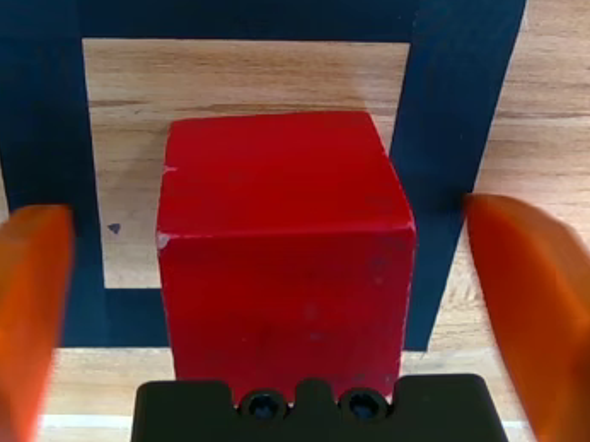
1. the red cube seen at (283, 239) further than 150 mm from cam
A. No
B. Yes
A
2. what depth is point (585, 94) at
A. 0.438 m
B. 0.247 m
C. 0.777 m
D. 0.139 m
D
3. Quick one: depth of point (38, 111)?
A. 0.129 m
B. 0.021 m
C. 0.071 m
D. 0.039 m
A
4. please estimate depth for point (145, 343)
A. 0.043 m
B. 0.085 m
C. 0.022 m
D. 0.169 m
D
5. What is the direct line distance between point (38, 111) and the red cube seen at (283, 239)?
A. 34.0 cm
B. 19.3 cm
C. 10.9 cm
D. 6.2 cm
D
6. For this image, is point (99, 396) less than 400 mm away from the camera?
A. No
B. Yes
B
